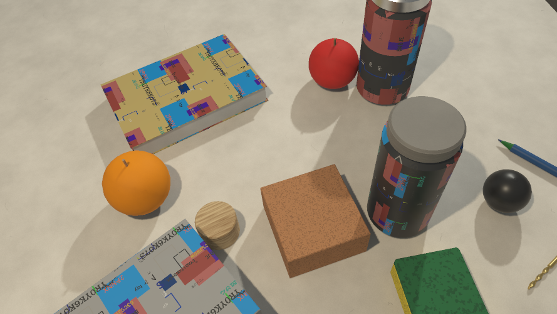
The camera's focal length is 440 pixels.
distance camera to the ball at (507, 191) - 411 mm
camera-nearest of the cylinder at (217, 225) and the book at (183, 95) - The cylinder
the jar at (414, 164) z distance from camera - 332 mm
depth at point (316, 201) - 415 mm
